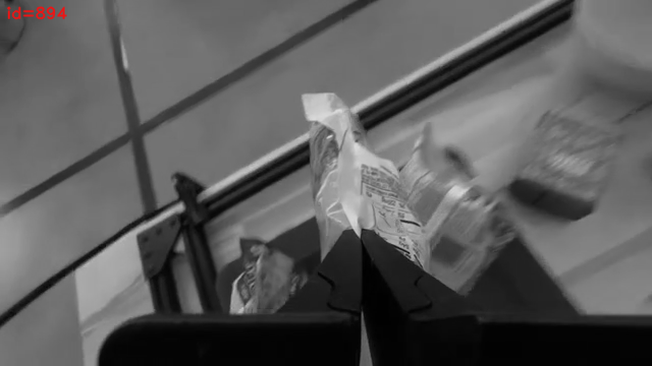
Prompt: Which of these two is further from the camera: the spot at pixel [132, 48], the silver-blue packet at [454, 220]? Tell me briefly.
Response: I'd go with the spot at pixel [132, 48].

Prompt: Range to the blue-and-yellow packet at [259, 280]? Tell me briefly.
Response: Depth: 26.5 cm.

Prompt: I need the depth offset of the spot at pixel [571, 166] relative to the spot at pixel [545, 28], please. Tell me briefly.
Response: -9.3 cm.

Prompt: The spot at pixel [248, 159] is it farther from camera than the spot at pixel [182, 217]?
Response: yes

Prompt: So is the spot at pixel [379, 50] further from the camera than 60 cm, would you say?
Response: yes

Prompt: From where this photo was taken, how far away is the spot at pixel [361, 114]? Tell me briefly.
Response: Maybe 39.1 cm.

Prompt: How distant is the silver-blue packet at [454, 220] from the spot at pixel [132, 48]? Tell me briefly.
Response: Estimated: 226.9 cm.

